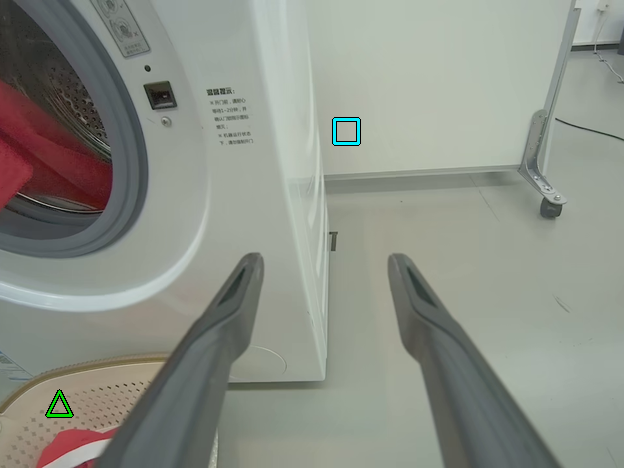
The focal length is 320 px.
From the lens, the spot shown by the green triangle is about 43.9 centimeters away.
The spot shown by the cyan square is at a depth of 89.4 centimeters.
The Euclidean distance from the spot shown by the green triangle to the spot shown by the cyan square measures 83.1 centimeters.
